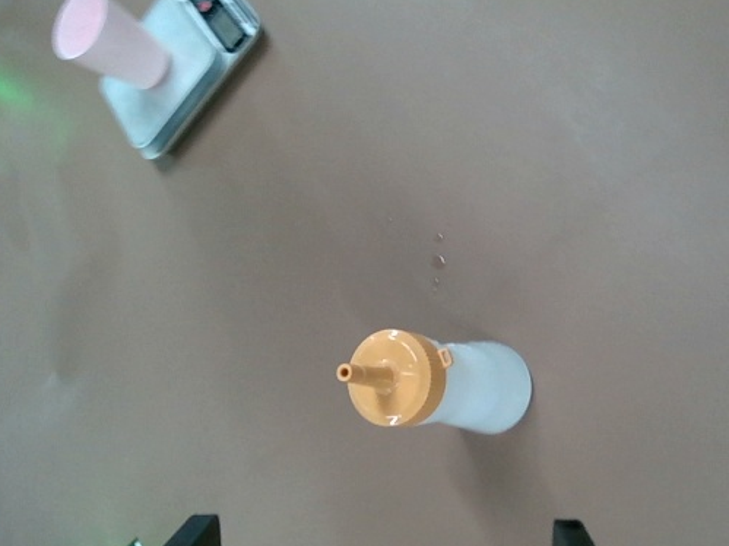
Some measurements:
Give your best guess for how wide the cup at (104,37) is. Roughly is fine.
7 centimetres.

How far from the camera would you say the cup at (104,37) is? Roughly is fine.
55 centimetres.

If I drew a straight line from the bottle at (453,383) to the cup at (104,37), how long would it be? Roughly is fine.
51 centimetres.

